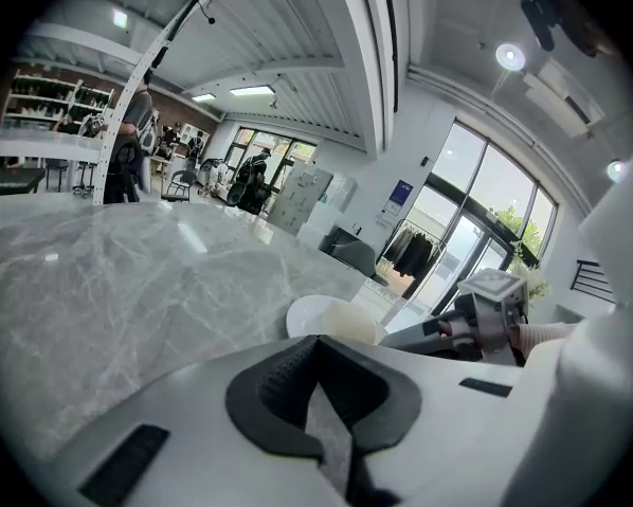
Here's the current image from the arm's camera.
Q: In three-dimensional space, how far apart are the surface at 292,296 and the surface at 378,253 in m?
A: 3.02 m
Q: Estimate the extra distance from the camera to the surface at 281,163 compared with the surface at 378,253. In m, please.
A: 0.87 m
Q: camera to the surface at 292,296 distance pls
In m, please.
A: 0.25 m
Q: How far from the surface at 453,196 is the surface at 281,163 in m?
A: 4.10 m
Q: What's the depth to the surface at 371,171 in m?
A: 2.92 m
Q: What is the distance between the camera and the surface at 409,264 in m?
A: 2.57 m
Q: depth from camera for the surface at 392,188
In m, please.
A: 2.82 m
